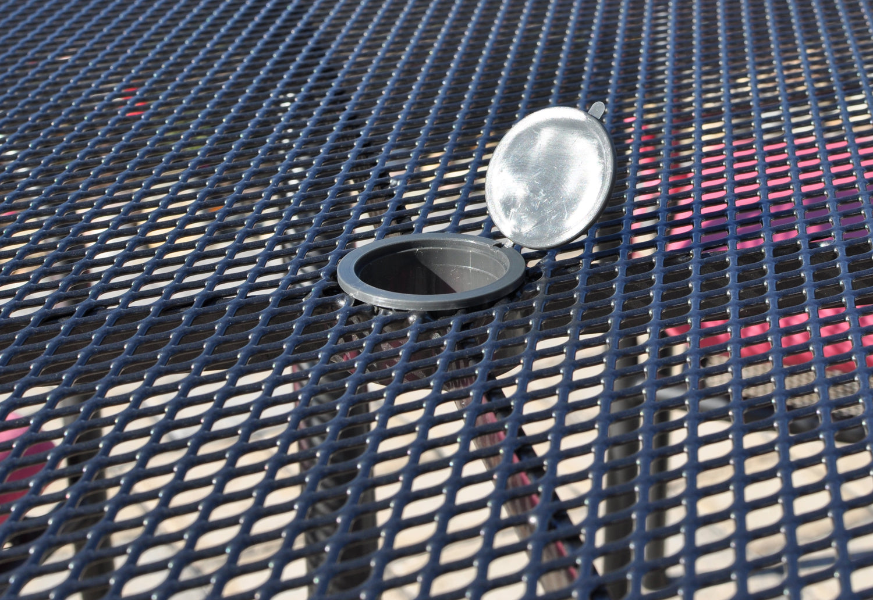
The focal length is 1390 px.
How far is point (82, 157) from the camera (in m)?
0.583
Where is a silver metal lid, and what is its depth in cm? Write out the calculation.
Location: (550, 177)
Edge pixels: (511, 240), (597, 102)
Size in pixels = sqrt((597 - 511)**2 + (240 - 102)**2) = 163 px
Physical size ~ 5.7 cm
Distance from the camera = focal length * physical size / size in pixels = 1390 * 5.7 / 163 = 48.6 cm
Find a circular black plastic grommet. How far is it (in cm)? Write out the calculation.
Location: (431, 272)
Edge pixels: (337, 274), (524, 268)
Size in pixels = sqrt((524 - 337)**2 + (274 - 268)**2) = 187 px
Physical size ~ 6.6 cm
Distance from the camera = focal length * physical size / size in pixels = 1390 * 6.6 / 187 = 49.1 cm
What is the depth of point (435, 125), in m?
0.604
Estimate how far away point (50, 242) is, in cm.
51.5
